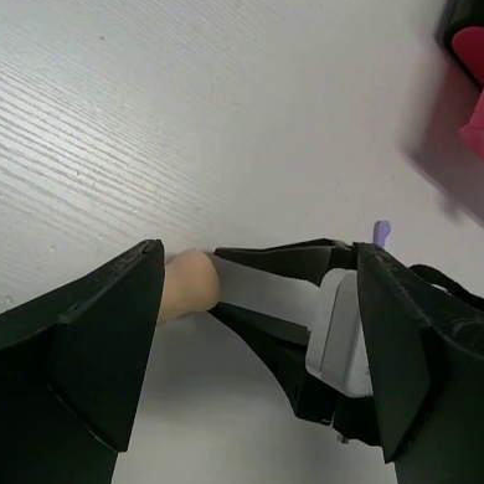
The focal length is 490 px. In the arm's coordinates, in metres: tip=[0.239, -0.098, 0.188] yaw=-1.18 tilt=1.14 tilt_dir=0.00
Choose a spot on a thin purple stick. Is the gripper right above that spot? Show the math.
Thin purple stick: pixel (381, 231)
Spot straight below the gripper: (78, 250)
Error right in the image ≈ 0.258 m
Error up in the image ≈ 0.017 m
Image right, in the arm's axes = (cos(yaw), sin(yaw)) = (cos(-1.18), sin(-1.18)) = (0.381, -0.925)
Image up, in the arm's axes = (-sin(yaw), cos(yaw)) = (0.925, 0.381)
Move = error right × image right + error up × image up = 0.258 × (0.381, -0.925) + 0.017 × (0.925, 0.381) = (0.114, -0.232) m
Goal = tip + move = (0.239, -0.098) + (0.114, -0.232) = (0.353, -0.330) m
Length of the move = √(0.114² + (-0.232)²) = 0.258 m
Lined up (within 0.02 m)? 0.258 ≥ 0.02, so no
